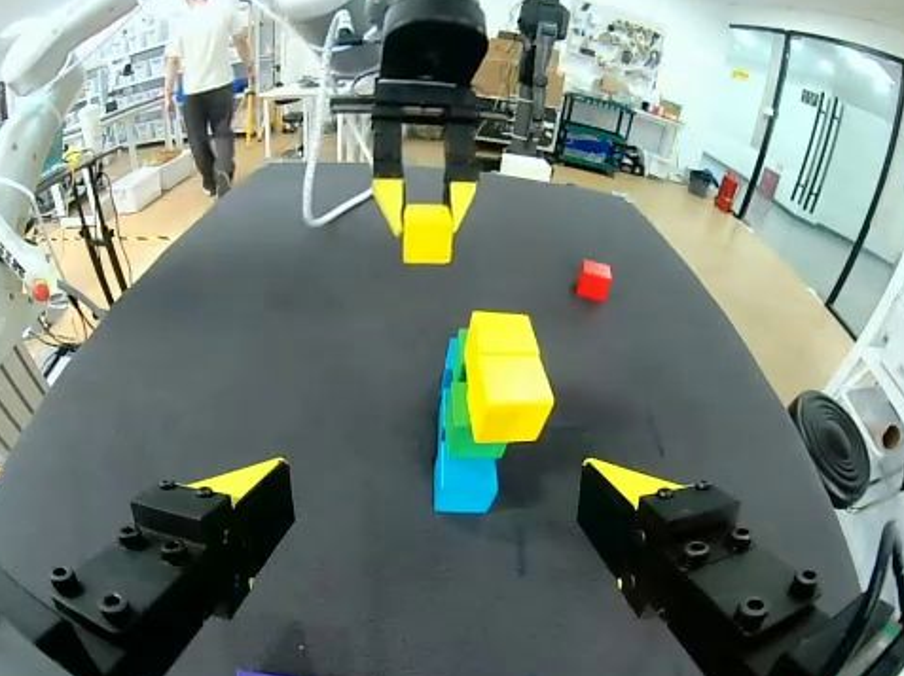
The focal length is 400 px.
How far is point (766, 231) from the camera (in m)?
3.182
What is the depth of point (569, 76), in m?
3.564
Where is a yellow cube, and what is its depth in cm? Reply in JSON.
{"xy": [427, 220], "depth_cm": 24.9}
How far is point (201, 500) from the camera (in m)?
0.063
